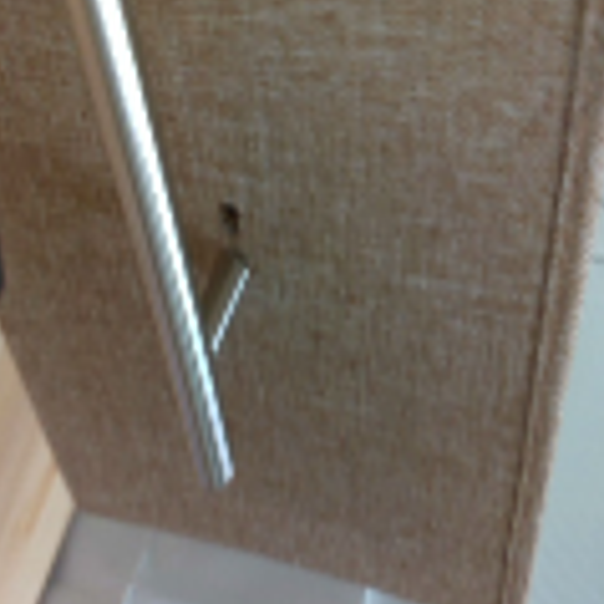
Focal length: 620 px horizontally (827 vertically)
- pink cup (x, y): Not in view
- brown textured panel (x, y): column 388, row 261
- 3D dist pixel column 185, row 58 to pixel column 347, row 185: 4.7 cm
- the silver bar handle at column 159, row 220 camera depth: 14.5 cm
